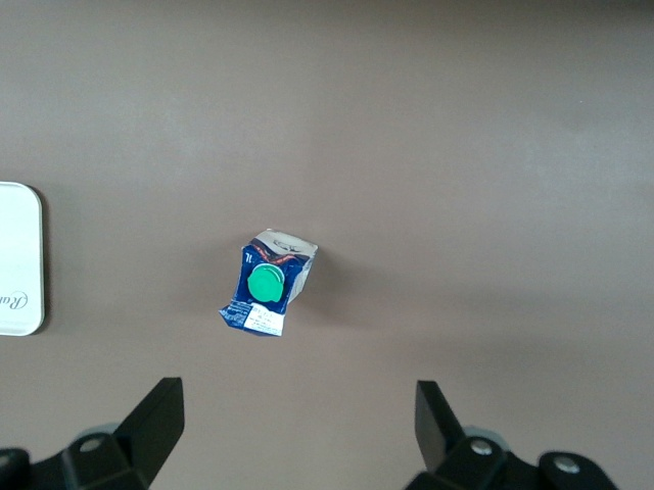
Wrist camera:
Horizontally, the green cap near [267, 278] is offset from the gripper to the left.
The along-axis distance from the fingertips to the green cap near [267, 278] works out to 19.8 centimeters.
